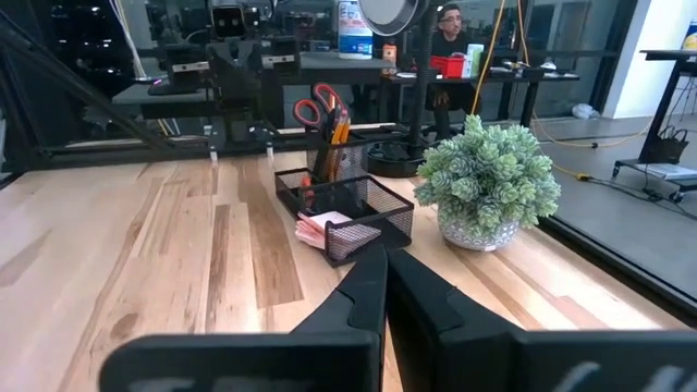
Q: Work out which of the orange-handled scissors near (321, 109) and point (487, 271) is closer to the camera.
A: Point (487, 271).
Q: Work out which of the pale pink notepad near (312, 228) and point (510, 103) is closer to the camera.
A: The pale pink notepad near (312, 228).
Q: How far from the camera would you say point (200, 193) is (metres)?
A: 0.539 m.
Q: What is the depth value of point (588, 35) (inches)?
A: 163.7 in.
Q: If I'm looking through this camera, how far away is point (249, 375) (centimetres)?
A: 3.6 cm.
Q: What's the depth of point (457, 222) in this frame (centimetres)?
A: 38.7 cm.
